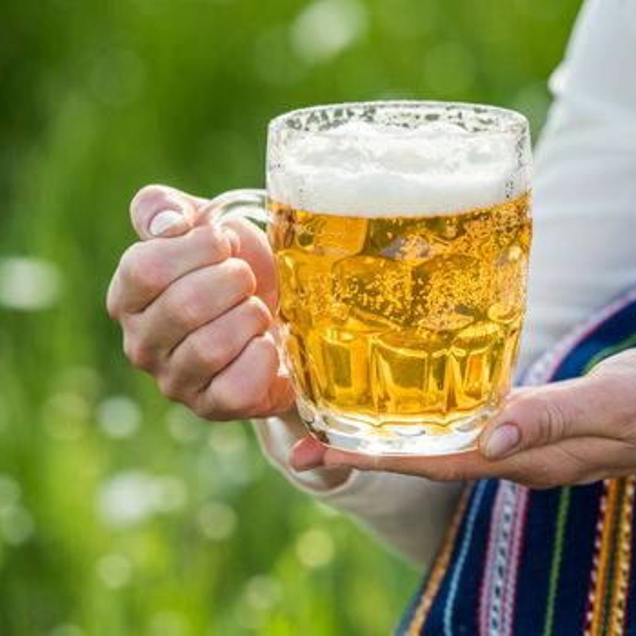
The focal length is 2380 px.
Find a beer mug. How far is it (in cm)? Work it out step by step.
Pixel: (398, 266)
Opposite edges: (391, 102), (406, 451)
Apparent size = √((406 - 391)² + (451 - 102)²) = 349 px
Actual size ≈ 12.8 cm
Depth = focal length × actual size / apparent size = 2380 × 12.8 / 349 = 87.3 cm
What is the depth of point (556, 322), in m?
1.125
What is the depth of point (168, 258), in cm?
91.1
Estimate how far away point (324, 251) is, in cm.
86.5
